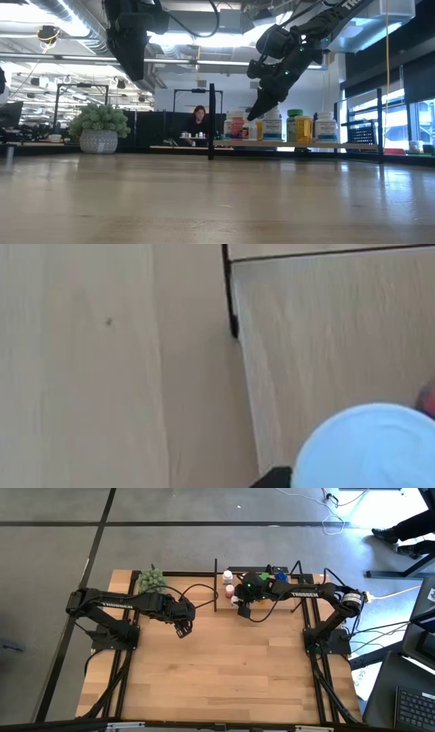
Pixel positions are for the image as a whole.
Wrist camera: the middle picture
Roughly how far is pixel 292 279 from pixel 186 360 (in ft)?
0.202

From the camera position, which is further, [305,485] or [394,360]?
[394,360]

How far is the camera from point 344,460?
0.308 ft

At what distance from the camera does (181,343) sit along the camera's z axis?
22.3 centimetres

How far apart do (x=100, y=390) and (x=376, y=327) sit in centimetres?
11.1

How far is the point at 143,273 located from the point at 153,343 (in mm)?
34

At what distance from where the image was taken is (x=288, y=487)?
9.6 cm

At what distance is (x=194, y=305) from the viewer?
0.230 m

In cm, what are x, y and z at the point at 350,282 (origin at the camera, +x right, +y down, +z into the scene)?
(4.6, -2.9, 17.8)

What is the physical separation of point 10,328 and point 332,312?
133mm

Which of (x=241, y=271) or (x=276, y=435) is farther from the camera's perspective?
(x=241, y=271)

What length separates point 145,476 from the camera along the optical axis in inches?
7.91

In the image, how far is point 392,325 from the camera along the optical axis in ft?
0.557

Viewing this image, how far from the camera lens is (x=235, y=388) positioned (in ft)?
0.698

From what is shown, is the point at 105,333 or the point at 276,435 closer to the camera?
the point at 276,435

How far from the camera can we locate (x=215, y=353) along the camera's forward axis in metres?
0.220

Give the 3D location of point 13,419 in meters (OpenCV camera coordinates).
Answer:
(-0.076, 0.021, 0.214)

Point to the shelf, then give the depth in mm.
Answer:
(338,306), 174 mm
